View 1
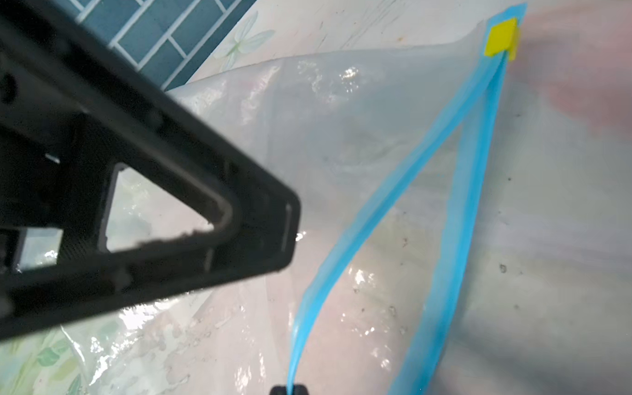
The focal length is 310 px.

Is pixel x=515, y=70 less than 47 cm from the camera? Yep.
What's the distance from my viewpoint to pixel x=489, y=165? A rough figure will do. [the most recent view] 16 cm.
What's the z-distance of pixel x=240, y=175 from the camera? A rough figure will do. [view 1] 6 cm.
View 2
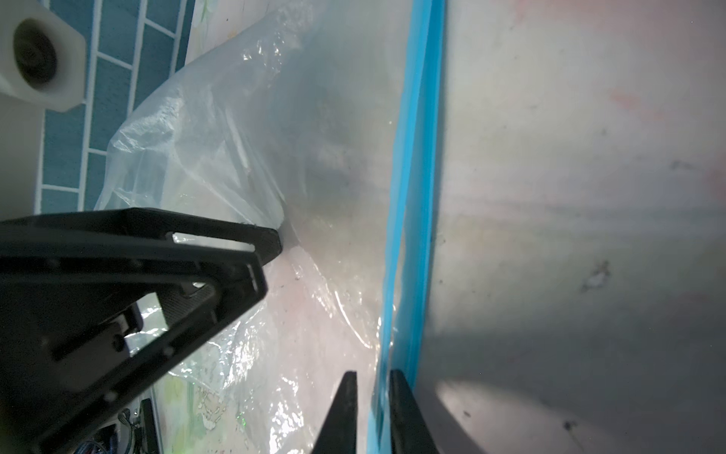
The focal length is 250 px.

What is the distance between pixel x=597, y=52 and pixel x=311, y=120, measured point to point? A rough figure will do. 12 cm.
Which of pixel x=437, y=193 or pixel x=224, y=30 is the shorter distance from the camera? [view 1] Pixel x=437, y=193.
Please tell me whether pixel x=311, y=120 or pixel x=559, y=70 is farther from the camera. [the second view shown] Pixel x=311, y=120.
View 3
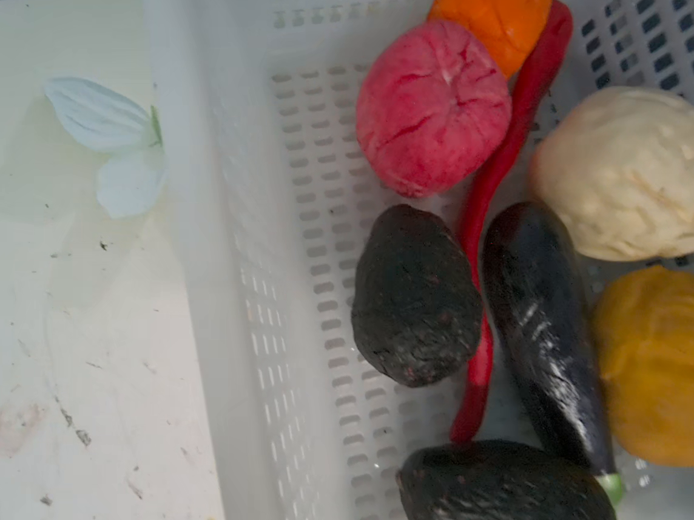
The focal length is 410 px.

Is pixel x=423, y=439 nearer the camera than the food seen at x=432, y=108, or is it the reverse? The food seen at x=432, y=108.
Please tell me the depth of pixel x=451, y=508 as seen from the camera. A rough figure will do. 16 cm.
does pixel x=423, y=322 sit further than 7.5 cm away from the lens Yep.
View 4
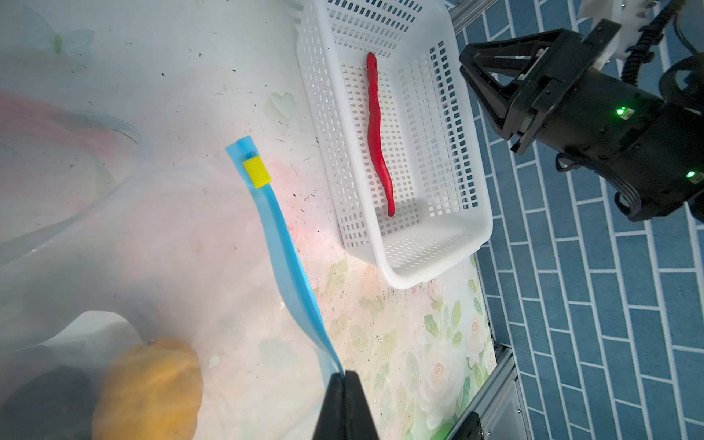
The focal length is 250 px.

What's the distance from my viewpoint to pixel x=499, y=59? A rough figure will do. 23 cm.
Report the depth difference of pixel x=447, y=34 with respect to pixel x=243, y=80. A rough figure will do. 8 cm.
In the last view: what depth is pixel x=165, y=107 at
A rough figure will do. 24 cm.
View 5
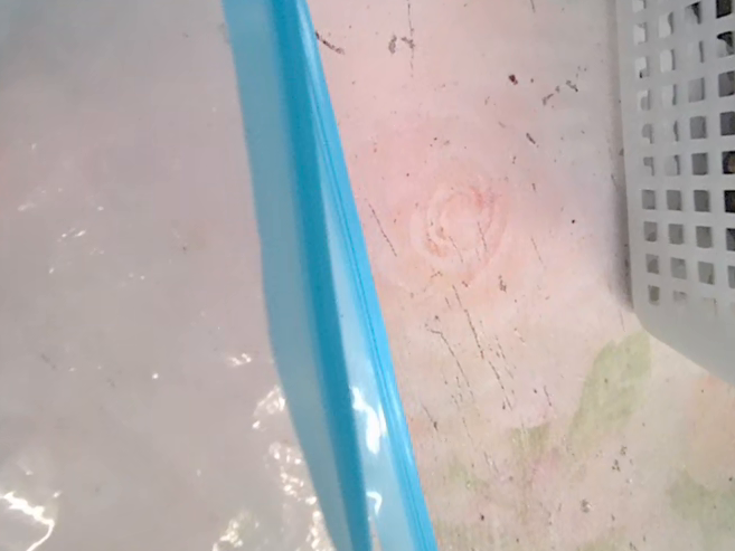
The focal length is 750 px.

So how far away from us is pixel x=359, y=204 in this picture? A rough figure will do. 23 cm.
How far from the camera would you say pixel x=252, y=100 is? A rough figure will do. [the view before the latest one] 29 cm.
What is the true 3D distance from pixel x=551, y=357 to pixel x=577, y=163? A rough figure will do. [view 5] 7 cm.
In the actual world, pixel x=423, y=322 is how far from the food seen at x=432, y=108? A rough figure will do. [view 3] 9 cm.
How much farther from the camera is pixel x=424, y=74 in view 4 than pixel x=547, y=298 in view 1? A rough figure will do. 28 cm.
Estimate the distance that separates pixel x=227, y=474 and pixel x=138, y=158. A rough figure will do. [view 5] 9 cm.
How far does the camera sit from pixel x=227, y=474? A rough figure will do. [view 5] 22 cm.
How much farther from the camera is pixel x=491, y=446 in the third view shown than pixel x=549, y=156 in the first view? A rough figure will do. 3 cm.
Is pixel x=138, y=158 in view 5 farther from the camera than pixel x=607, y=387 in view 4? Nope.
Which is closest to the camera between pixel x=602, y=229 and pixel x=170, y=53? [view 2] Pixel x=602, y=229.
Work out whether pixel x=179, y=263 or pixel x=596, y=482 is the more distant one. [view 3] Pixel x=179, y=263.
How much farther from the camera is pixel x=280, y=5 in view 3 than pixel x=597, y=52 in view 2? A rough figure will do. 16 cm.
